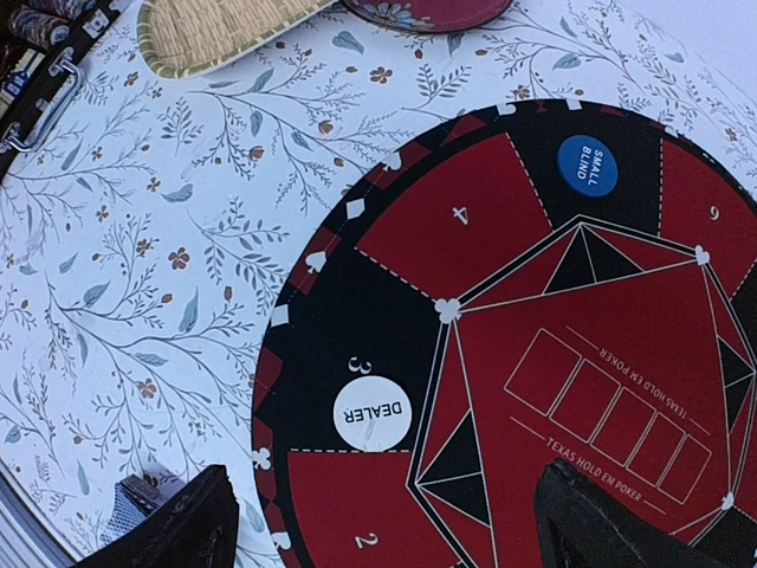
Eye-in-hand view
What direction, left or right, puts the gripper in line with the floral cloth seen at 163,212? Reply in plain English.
To center on the floral cloth seen at 163,212, the arm must translate left.
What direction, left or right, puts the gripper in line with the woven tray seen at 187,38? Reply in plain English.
To center on the woven tray seen at 187,38, the arm must translate left.
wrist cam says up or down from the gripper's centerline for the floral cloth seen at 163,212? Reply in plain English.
Judging by the wrist camera, the tool tip reaches alignment with the floral cloth seen at 163,212 by moving up.
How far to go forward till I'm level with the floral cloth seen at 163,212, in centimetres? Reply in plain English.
Projected onto the approach axis, the distance from the fingertips to the floral cloth seen at 163,212 comes to 20.2 centimetres.
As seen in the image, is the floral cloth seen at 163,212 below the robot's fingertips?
No.
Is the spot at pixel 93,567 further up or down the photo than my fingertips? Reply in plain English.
In the photo, the spot at pixel 93,567 appears further down.
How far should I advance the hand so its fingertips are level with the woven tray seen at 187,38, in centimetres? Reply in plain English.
Only counting the approach direction, the woven tray seen at 187,38 is forward of the fingertip plane by 28.7 centimetres.
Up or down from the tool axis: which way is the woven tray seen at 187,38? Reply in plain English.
In the gripper's frame, pointing straight at the woven tray seen at 187,38 requires the gripper to move up.
